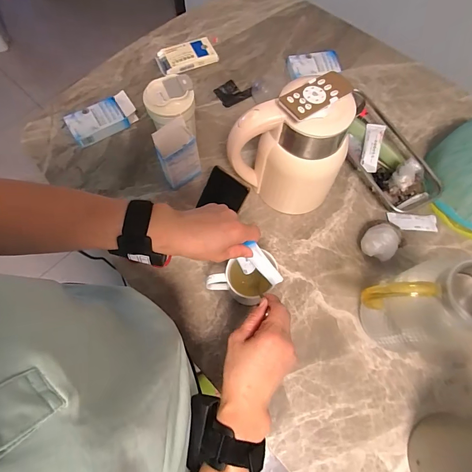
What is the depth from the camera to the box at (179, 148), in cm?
60.2
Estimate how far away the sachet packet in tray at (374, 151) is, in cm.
64.2
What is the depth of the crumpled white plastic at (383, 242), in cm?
58.2
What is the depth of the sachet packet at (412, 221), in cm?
63.1
